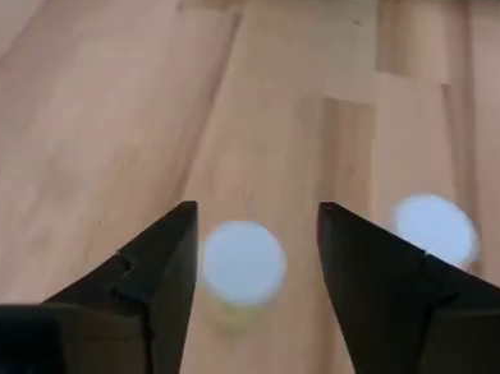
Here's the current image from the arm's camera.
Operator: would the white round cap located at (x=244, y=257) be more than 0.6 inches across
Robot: Yes.
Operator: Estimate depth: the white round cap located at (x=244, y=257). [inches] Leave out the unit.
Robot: 5.1
